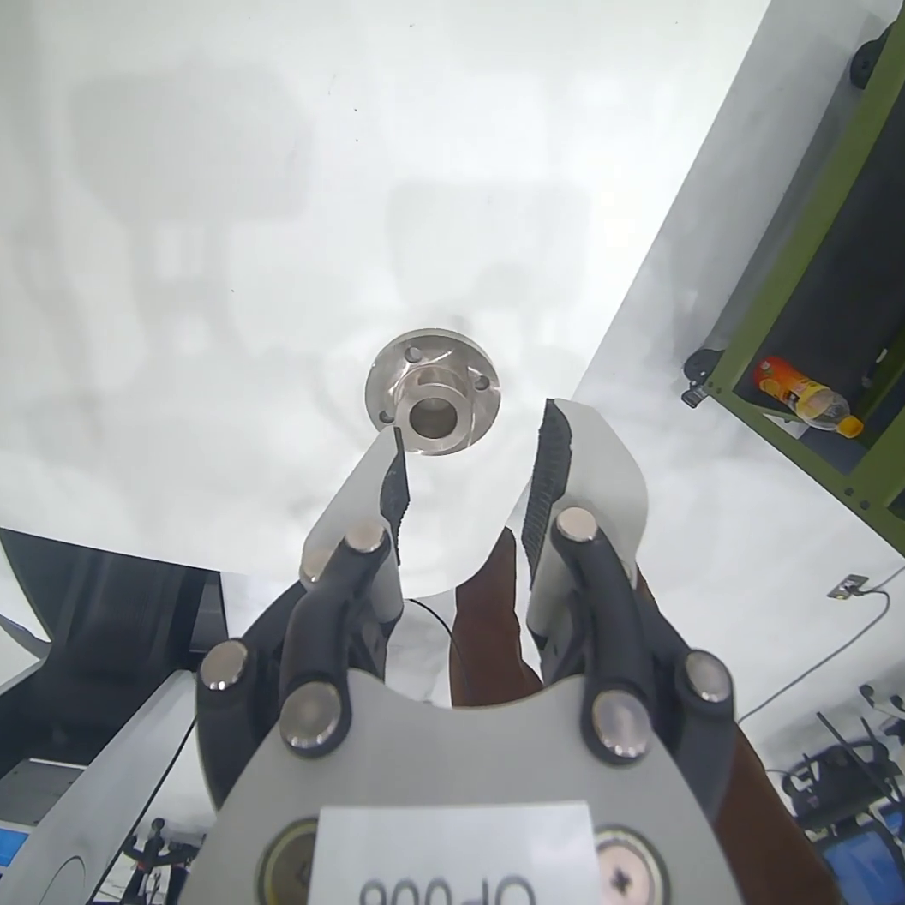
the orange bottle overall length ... 202 millimetres
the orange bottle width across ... 68 millimetres
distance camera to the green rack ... 625 millimetres
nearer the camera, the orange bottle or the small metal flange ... the small metal flange
